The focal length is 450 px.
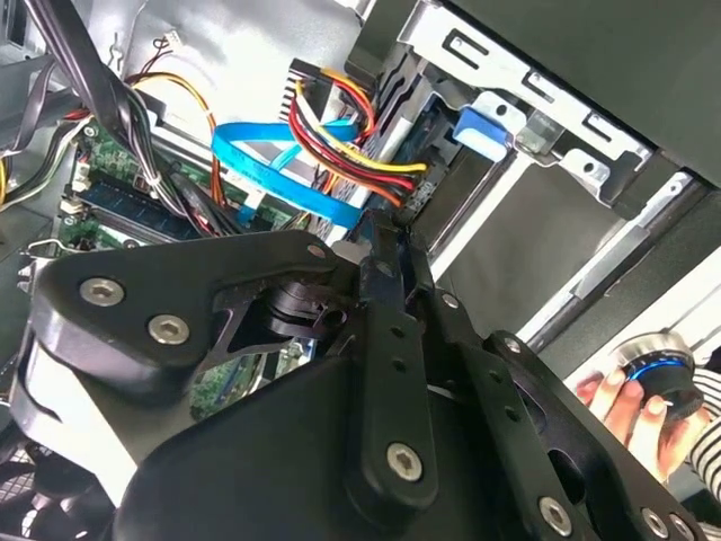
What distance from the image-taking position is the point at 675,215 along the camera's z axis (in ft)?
0.450

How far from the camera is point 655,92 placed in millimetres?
115

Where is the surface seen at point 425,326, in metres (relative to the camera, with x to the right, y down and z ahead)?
(0.018, 0.016, 0.120)

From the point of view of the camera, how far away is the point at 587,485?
9.0cm

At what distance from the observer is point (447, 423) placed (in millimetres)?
84

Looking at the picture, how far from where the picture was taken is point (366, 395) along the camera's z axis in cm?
7.1

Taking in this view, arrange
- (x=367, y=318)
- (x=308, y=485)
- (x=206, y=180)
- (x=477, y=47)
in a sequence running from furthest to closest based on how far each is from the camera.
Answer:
(x=206, y=180) → (x=477, y=47) → (x=367, y=318) → (x=308, y=485)

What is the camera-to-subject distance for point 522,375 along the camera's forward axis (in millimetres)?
110

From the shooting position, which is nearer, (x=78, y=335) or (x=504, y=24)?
(x=78, y=335)

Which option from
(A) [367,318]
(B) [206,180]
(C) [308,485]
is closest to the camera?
(C) [308,485]

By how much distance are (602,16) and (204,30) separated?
229 mm

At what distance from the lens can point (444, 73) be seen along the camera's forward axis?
0.146 meters

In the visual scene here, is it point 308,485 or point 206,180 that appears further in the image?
point 206,180

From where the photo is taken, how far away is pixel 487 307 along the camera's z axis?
24.2cm

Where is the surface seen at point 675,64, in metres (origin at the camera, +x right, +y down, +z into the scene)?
(0.080, -0.051, 0.112)

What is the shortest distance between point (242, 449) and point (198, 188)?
0.687 feet

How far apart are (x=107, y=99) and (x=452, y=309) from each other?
0.157 m

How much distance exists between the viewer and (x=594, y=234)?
0.177 m

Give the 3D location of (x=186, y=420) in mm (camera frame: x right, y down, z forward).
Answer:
(-27, 24, 69)

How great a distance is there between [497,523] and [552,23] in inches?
4.29

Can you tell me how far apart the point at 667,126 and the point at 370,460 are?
120mm

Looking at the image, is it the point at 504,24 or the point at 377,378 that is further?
the point at 504,24
